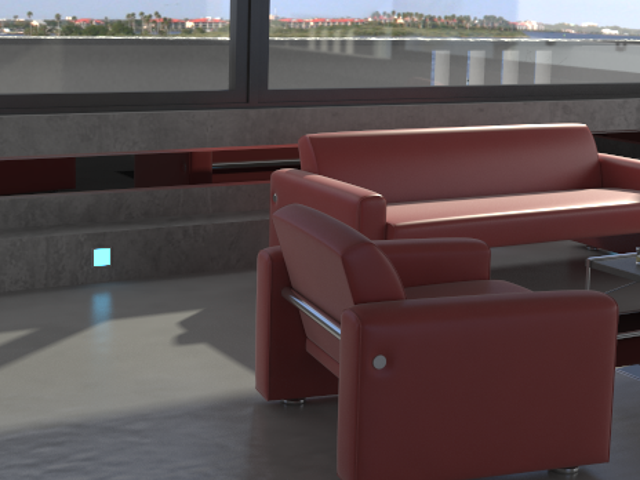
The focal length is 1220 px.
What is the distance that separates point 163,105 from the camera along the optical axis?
25.1 feet

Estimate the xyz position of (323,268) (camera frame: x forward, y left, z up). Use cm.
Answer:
(453, -1, -10)

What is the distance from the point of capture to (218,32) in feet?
25.7

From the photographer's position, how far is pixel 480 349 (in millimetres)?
4295

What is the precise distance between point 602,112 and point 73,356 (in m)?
5.15

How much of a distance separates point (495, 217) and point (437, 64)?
216 centimetres

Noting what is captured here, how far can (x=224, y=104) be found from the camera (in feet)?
25.8

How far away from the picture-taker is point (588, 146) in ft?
27.3

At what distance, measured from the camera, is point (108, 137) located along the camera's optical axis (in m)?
7.44

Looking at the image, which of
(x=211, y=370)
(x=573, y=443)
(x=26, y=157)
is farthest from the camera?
(x=26, y=157)

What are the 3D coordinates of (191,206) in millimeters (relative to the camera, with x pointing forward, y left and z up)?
(7809, 824, 218)

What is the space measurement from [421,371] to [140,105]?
3.89 metres

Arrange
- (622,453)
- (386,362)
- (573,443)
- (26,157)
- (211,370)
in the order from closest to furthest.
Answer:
(386,362) < (573,443) < (622,453) < (211,370) < (26,157)

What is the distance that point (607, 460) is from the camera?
181 inches

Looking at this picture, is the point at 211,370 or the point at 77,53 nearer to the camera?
the point at 211,370

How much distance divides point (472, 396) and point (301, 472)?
0.70 meters

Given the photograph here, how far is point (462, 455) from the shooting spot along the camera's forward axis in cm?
436

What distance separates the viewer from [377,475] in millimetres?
4257

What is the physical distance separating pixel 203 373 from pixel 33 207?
7.16 ft

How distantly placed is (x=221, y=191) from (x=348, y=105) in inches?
44.1

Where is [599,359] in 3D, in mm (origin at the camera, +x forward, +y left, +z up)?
(4476, -1012, -430)

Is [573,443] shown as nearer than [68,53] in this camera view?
Yes

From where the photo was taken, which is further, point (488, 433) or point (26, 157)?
point (26, 157)
